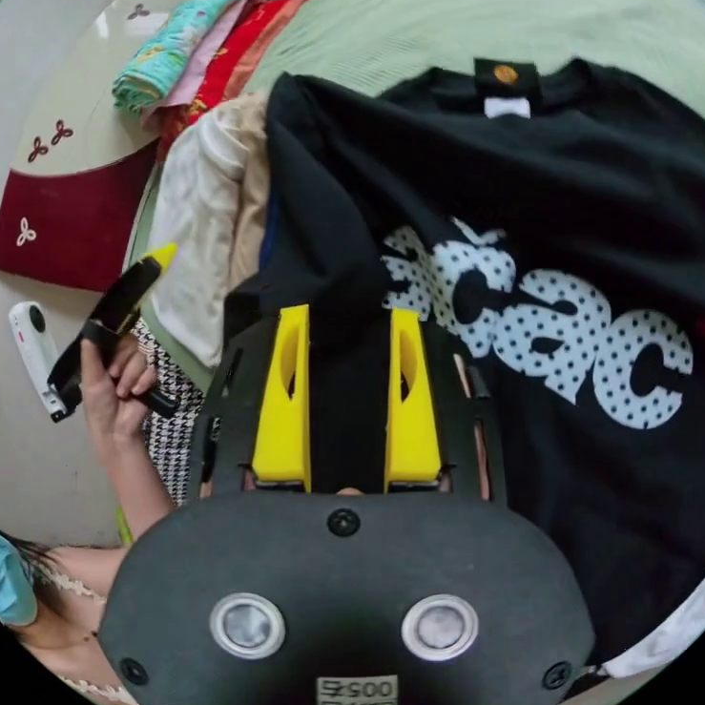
Distance of pixel (507,222) from the lens (mm)? Answer in JSON.
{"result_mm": 155}
i need the depth for pixel (342,388)
I need it in mm. Answer in JSON.
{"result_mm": 244}
how far away is pixel (264,99) from the camera in this shot
I need it in mm. Answer in JSON.
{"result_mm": 180}
closer one? pixel (490,516) / pixel (158,165)
Answer in JSON.
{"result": "pixel (490,516)"}
What's the distance to pixel (556,407) from the camera position (mm)? Answer in JSON.
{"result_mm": 147}
Range to pixel (177,287) (mm)? Answer in JSON.
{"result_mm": 316}
Tell me how far it is between pixel (342,388) and pixel (264,99). I need it in mm. Answer in JSON.
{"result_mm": 297}
